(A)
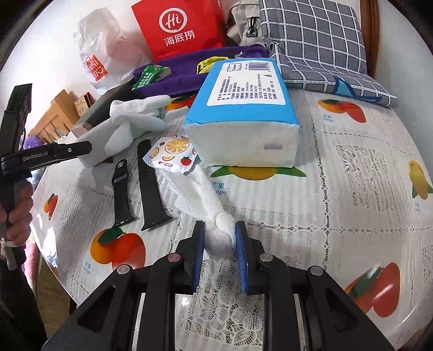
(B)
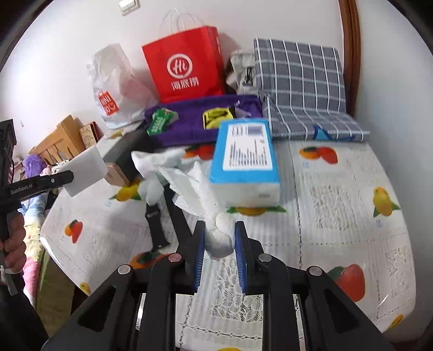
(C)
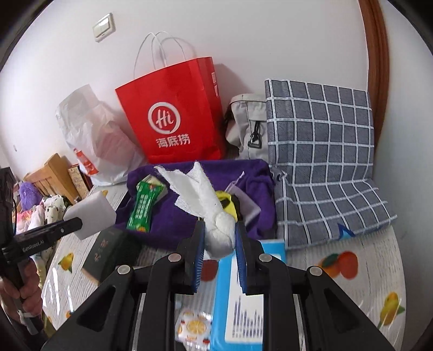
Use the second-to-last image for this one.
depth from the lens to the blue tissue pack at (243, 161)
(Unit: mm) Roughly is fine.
About 217 millimetres

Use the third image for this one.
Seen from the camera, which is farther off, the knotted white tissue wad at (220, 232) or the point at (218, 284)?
The point at (218, 284)

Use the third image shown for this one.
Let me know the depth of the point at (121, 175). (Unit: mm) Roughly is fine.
About 439 millimetres

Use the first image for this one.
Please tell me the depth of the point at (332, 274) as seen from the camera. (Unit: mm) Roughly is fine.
About 91 millimetres

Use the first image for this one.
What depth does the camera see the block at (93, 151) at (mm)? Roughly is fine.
About 187 millimetres

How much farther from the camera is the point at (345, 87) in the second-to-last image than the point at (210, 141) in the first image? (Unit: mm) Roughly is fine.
290 millimetres

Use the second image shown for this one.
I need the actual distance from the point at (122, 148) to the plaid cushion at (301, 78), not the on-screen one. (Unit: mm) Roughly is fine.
About 471 millimetres

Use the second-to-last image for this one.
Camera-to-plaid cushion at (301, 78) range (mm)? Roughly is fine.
About 343 millimetres

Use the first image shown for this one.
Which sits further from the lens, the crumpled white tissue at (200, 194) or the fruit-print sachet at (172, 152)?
The fruit-print sachet

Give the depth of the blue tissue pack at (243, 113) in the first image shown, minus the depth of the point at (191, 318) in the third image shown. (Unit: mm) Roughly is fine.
-75 millimetres

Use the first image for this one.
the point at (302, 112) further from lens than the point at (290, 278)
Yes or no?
Yes

